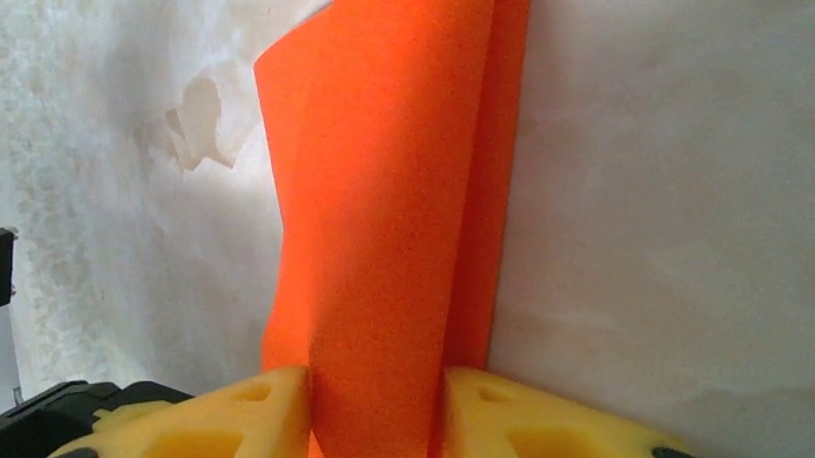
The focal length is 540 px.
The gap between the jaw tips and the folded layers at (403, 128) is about 1.8 inches.
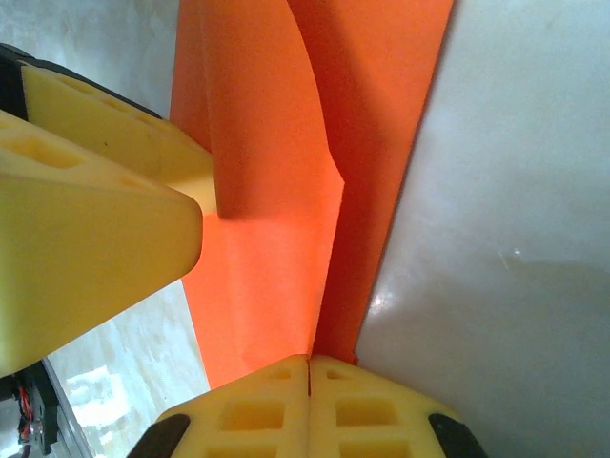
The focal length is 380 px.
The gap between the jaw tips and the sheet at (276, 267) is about 1.1 inches.
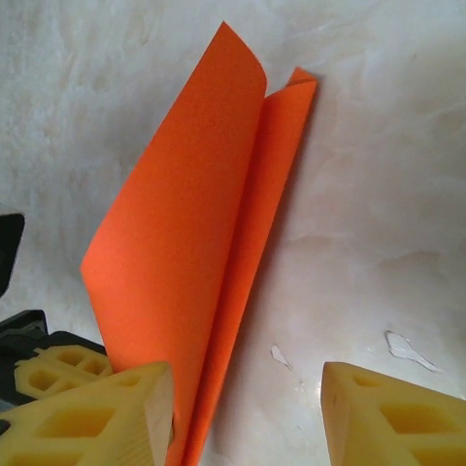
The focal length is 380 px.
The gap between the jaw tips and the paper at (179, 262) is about 2.0 inches.
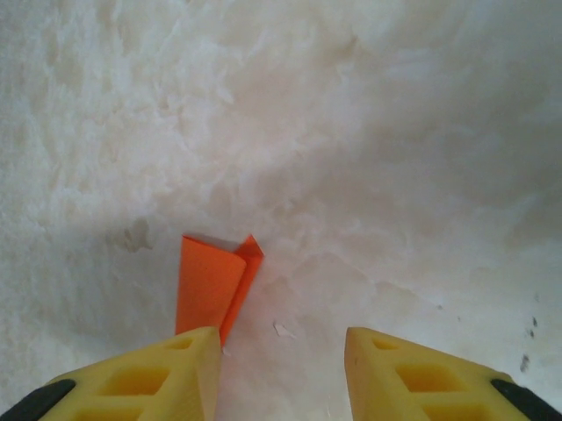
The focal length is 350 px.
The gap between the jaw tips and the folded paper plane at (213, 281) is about 5.6 inches.
